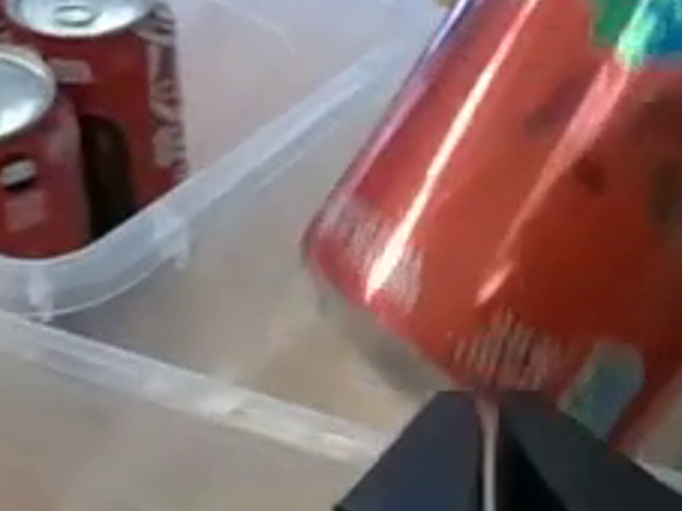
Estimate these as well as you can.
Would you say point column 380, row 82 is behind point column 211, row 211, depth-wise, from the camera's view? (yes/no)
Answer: Yes
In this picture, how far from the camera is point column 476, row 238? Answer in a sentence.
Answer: Measured from the camera, point column 476, row 238 is 13.4 centimetres away.
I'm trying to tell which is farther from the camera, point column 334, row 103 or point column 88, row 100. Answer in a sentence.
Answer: Looking at point column 334, row 103 and point column 88, row 100, the one further back is point column 88, row 100.
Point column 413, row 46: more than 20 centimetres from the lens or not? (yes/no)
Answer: Yes
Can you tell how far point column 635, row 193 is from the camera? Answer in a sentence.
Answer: Along the camera's viewing axis, point column 635, row 193 is 13.1 centimetres out.
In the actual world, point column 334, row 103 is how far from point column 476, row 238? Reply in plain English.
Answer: Straight-line distance, point column 334, row 103 to point column 476, row 238: 18.4 centimetres.
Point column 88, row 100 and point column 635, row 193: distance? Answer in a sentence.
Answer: In the real scene, point column 88, row 100 and point column 635, row 193 are separated by 27.1 centimetres, point to point.
